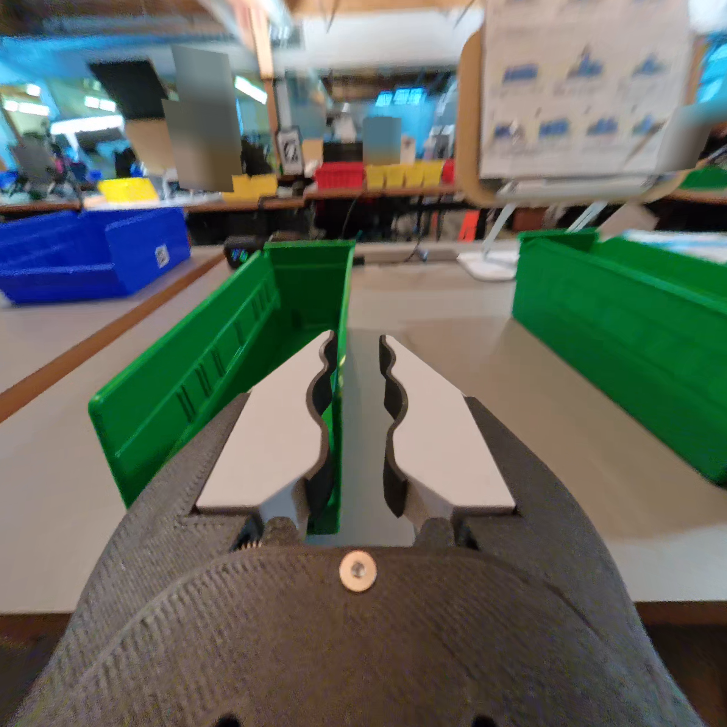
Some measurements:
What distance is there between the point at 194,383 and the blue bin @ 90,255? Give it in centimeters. 70.1 centimeters.
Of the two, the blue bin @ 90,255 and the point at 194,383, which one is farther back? The blue bin @ 90,255.
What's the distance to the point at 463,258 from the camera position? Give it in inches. 25.0 inches.
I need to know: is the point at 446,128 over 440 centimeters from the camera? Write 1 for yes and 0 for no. 0
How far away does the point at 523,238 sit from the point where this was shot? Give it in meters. 0.364 meters.
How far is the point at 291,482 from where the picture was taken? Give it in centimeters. 6.8 centimeters.
